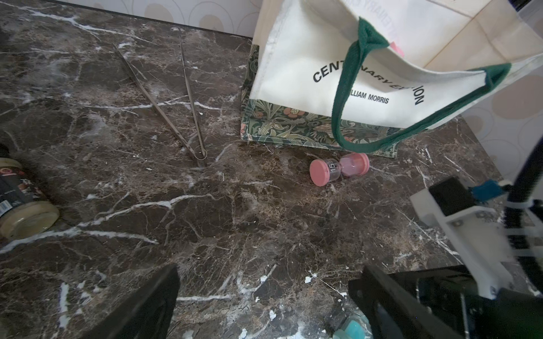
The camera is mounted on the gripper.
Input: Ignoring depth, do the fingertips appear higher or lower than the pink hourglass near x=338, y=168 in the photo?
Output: lower
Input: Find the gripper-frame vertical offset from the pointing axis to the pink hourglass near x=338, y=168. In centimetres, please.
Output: down: 5.6
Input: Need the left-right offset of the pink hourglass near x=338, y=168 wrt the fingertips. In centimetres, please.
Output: right: 11.6
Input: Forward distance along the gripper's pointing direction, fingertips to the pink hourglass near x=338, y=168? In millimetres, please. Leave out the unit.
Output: 221
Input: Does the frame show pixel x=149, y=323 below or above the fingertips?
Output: below
